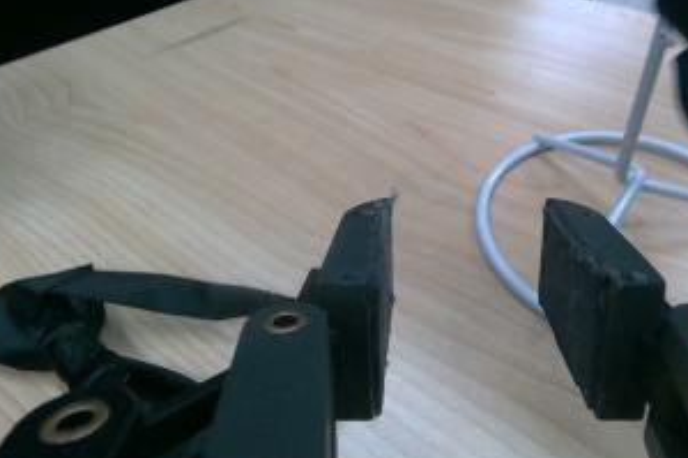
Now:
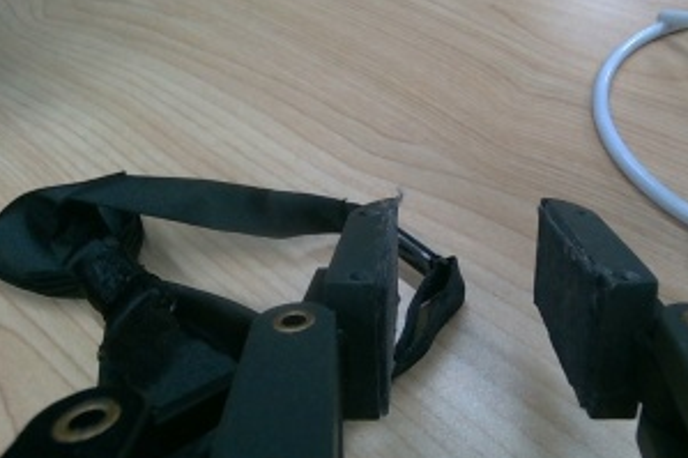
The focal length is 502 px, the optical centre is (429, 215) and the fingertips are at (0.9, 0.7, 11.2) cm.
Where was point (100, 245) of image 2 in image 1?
[69, 327]
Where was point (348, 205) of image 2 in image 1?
[271, 296]
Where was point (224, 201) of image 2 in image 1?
[174, 292]
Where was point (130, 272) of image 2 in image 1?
[93, 350]
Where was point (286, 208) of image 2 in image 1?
[223, 298]
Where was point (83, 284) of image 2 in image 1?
[53, 359]
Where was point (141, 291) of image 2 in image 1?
[101, 364]
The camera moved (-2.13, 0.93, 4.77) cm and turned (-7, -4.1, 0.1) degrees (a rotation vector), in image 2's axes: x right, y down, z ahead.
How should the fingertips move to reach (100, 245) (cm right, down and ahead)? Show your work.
Same point in image 1: (69, 327)
Lens distortion: small
Corrected for the turn = (69, 327) rotated by (7, 4.1, -0.1) degrees = (127, 261)
Shift in x = 127 - 100 = 27 px
Pixels from centre = 127 - 429 = -302 px
Depth = (focal length * move right - pixels from centre * move ahead) / shift = (502 * (-2.13) - (-302) * 4.77) / 27 = (-1069.26 - (-1440.54)) / 27 = 371.28 / 27 = 13.8 cm
Right of the camera = (x - centre x) * depth / focal length = (100 - 429) * 13.8 / 502 = -9.0 cm
Down from the camera = (y - centre y) * depth / focal length = (245 - 215) * 13.8 / 502 = 0.8 cm
Offset = (right, down, depth) - fingertips = (-9.0, 0.8, 13.8) - (0.9, 0.7, 11.2) = (-9.9, 0.1, 2.6) cm
If I closed now, would that point be between the fingertips? no
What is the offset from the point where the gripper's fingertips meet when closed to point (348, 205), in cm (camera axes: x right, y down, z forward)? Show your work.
Same point in image 1: (271, 296)
Lens distortion: small
Corrected for the turn = (271, 296) rotated by (7, 4.1, -0.1) degrees = (311, 233)
Shift in x = 311 - 348 = -37 px
Pixels from centre = 311 - 429 = -118 px
Depth = (focal length * move right - pixels from centre * move ahead) / shift = (502 * (-2.13) - (-118) * 4.77) / (-37) = (-1069.26 - (-562.86)) / (-37) = -506.4 / (-37) = 13.7 cm
Right of the camera = (x - centre x) * depth / focal length = (348 - 429) * 13.7 / 502 = -2.2 cm
Down from the camera = (y - centre y) * depth / focal length = (205 - 215) * 13.7 / 502 = -0.3 cm
Offset = (right, down, depth) - fingertips = (-2.2, -0.3, 13.7) - (0.9, 0.7, 11.2) = (-3.1, -1.0, 2.5) cm
If I closed now, would that point be between the fingertips? no
